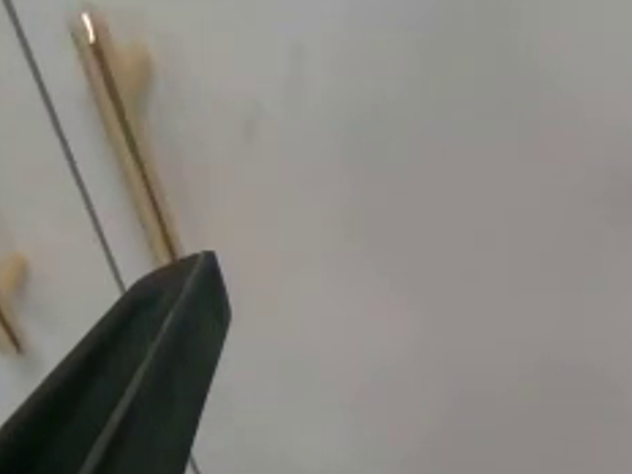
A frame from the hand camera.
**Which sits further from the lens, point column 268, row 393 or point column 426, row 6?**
point column 268, row 393

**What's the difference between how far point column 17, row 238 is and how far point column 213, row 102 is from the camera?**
~0.060 m

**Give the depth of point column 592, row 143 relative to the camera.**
~0.306 m

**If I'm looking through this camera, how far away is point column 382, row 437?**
~0.440 m

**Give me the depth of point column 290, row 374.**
~0.416 m

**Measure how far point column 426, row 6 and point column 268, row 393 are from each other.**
~0.213 m

